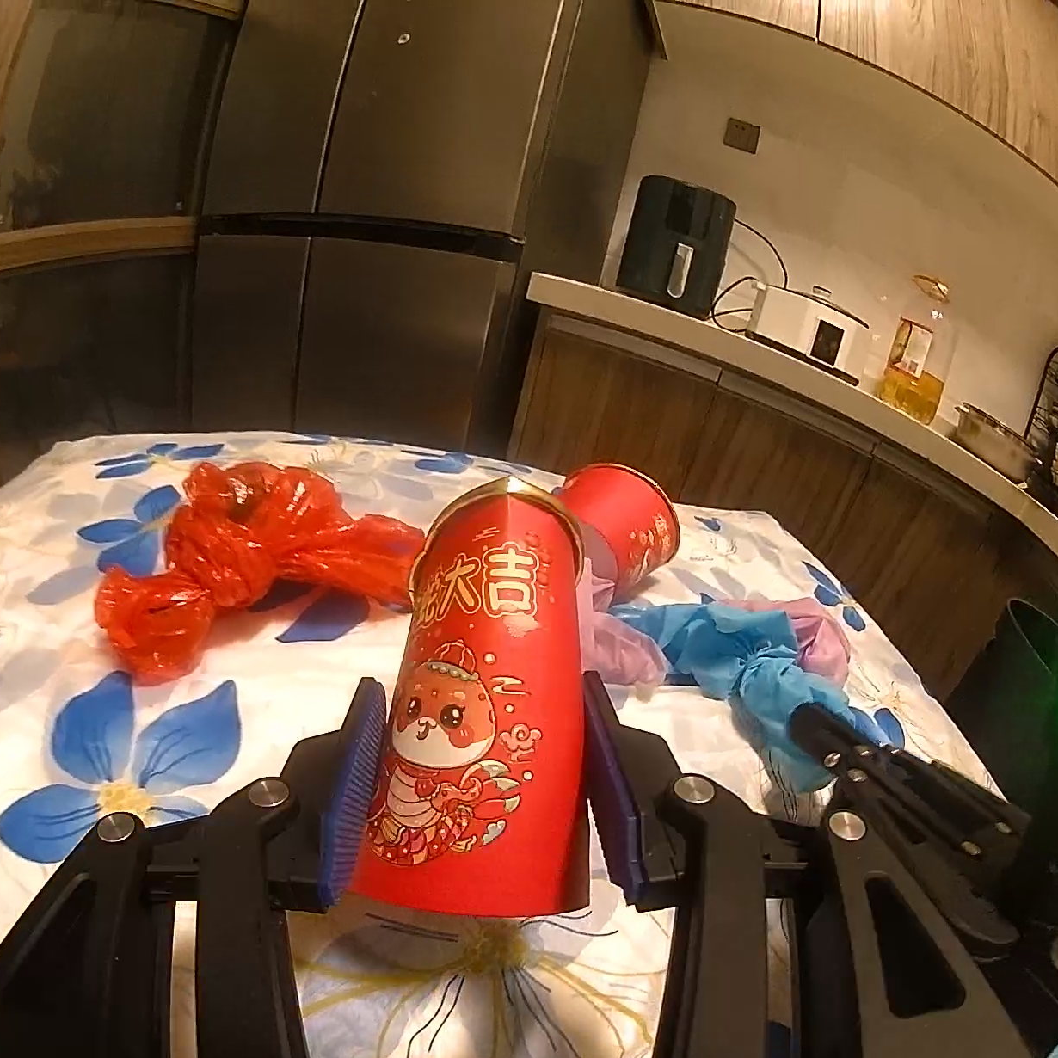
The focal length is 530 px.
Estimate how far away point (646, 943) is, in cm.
13.2
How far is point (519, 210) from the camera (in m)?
0.65
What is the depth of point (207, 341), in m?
0.94
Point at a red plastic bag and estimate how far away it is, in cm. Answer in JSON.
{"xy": [255, 525], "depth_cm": 19.3}
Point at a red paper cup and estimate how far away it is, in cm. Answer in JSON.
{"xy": [475, 817], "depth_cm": 8.3}
